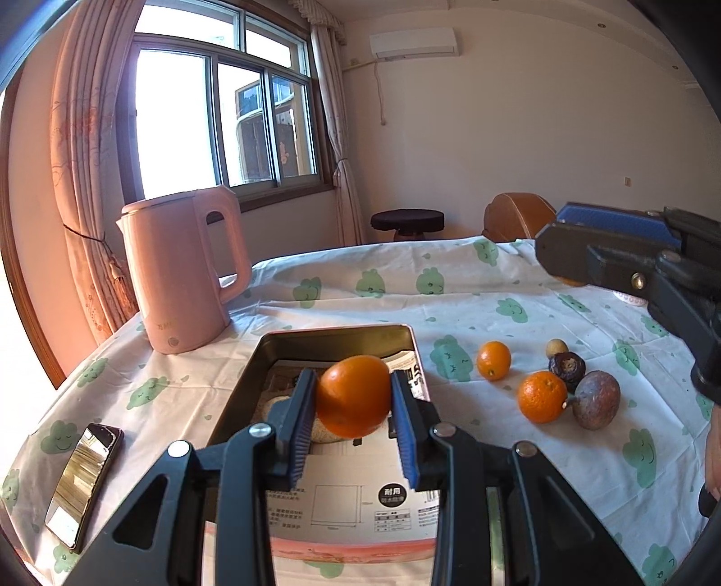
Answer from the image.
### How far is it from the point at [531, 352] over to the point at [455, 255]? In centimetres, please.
Looks like 21.5 centimeters.

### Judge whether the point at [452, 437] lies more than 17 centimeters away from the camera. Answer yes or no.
no

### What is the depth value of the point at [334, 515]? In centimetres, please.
I'd estimate 14.1 centimeters.

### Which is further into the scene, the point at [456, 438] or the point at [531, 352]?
My answer is the point at [531, 352].

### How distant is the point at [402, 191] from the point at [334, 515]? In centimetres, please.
258.3 centimeters

